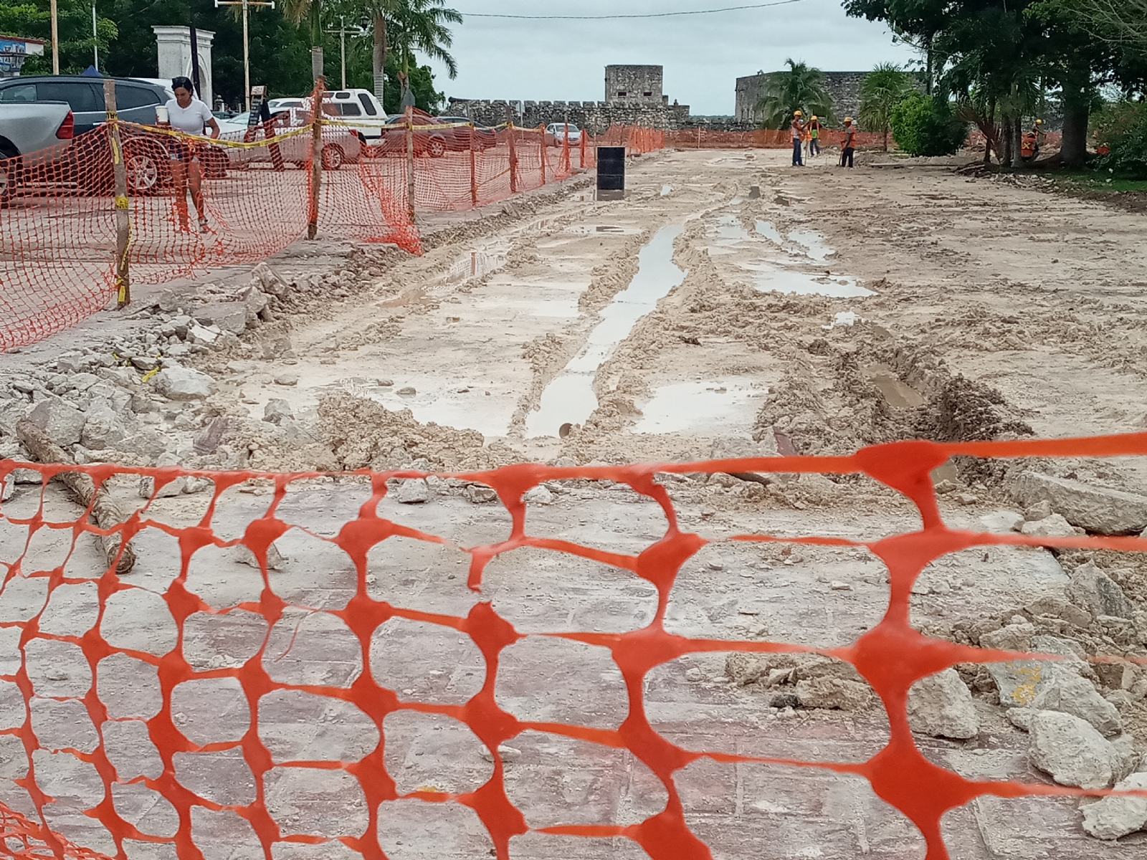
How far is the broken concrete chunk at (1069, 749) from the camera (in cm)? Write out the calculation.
Edges: (1029, 753), (1116, 753)
Physical size ≈ 22.9 cm
Size in pixels = 1116 - 1029 = 87 px
Focal length ≈ 1130 px
Distance from the camera = focal length * physical size / size in pixels = 1130 * 22.9 / 87 = 297.4 cm
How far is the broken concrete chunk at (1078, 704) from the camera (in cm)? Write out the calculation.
Edges: (1036, 693), (1121, 728)
Physical size ≈ 25.5 cm
Size in pixels = sqrt((1121 - 1036)^2 + (728 - 693)^2) = 92 px
Distance from the camera = focal length * physical size / size in pixels = 1130 * 25.5 / 92 = 313.2 cm
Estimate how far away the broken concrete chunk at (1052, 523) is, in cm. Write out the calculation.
Edges: (1020, 529), (1075, 529)
Physical size ≈ 22.2 cm
Size in pixels = 1075 - 1020 = 55 px
Distance from the camera = focal length * physical size / size in pixels = 1130 * 22.2 / 55 = 456.1 cm
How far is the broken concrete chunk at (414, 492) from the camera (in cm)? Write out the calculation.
Edges: (397, 491), (428, 491)
Physical size ≈ 14.1 cm
Size in pixels = 428 - 397 = 31 px
Distance from the camera = focal length * physical size / size in pixels = 1130 * 14.1 / 31 = 514.0 cm
